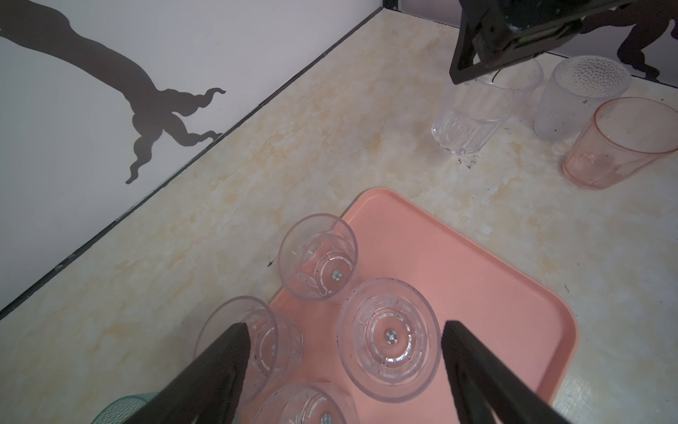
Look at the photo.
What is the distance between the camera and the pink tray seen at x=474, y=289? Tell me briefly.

Estimated at 27.1 centimetres.

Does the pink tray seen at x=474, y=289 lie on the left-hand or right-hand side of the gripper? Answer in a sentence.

I'd say right.

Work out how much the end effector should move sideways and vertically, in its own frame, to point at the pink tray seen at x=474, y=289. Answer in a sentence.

Go 15.3 centimetres right and 11.8 centimetres down.

